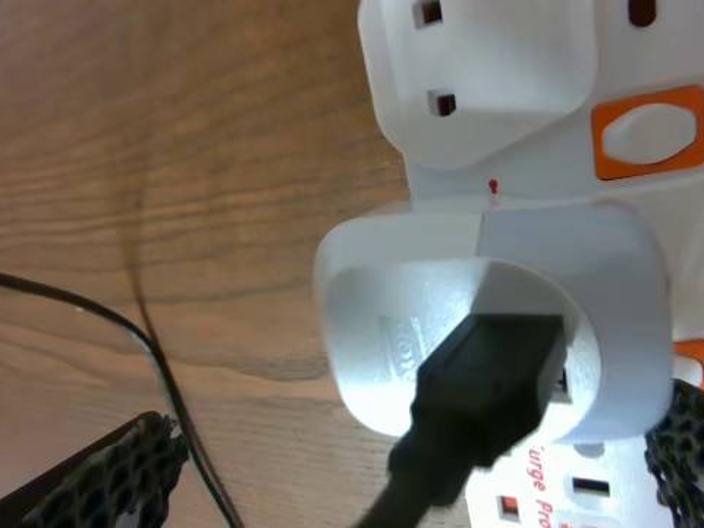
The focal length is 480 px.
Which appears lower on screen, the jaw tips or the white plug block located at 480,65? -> the jaw tips
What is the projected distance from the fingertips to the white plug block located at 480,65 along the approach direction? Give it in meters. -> 0.032 m
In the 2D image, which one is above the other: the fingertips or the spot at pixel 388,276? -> the spot at pixel 388,276
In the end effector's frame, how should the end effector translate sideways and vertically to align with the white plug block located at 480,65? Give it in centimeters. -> right: 1.8 cm, then up: 6.7 cm
